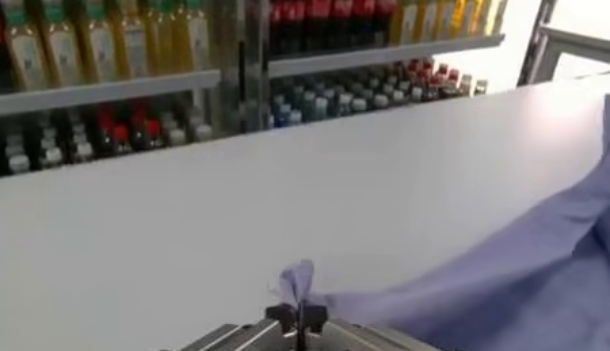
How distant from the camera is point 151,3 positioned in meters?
0.97

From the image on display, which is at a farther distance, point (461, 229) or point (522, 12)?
point (522, 12)

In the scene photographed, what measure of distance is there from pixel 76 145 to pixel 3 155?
7.43 inches

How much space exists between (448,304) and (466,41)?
4.295 feet

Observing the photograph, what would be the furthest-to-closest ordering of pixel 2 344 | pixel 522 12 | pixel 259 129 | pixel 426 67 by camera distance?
pixel 522 12 > pixel 426 67 > pixel 259 129 > pixel 2 344

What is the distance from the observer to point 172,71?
1.04 meters

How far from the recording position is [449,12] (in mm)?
1380

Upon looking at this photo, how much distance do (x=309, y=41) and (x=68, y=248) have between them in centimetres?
95.4

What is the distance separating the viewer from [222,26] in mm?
1026

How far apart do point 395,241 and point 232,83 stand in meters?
0.73

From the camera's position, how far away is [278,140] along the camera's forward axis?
584 millimetres

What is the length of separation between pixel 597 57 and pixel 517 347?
49.95 inches

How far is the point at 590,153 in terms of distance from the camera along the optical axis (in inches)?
24.16

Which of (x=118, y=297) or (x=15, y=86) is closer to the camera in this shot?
(x=118, y=297)

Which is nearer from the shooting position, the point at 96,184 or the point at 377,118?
the point at 96,184

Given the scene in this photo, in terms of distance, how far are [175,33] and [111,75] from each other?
173 millimetres

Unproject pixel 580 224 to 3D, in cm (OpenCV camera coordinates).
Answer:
(22.0, 4.0, 37.2)

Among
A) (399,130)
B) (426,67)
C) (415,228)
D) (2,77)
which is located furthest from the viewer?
(426,67)

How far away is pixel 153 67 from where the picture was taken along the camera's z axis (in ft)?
3.33

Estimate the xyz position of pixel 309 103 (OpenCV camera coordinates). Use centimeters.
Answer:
(1.1, -20.3, 130.0)

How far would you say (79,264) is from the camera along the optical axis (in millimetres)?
354

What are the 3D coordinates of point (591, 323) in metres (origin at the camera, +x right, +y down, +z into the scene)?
(0.209, 0.108, 0.336)

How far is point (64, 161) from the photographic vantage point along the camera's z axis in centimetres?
99.3
